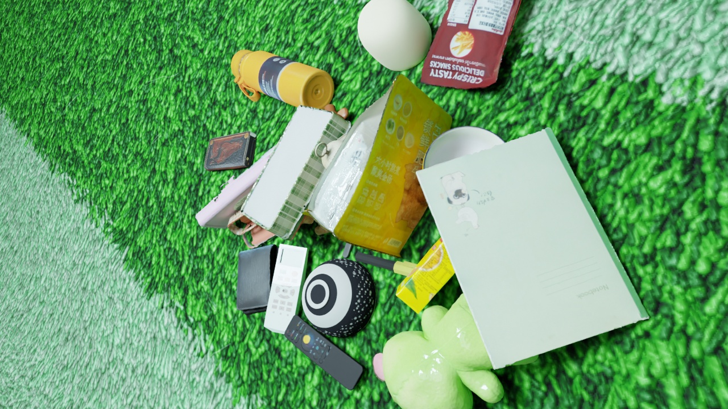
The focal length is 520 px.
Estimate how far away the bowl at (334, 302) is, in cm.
78.8
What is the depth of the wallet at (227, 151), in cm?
104.4
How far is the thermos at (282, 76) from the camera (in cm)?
96.4
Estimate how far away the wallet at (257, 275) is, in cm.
91.6
